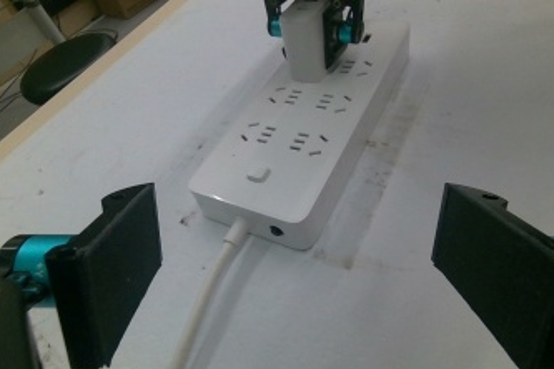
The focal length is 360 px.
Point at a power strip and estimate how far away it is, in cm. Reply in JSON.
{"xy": [270, 178], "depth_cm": 22.3}
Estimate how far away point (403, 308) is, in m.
0.186
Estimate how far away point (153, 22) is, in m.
0.495
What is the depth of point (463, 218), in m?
0.094
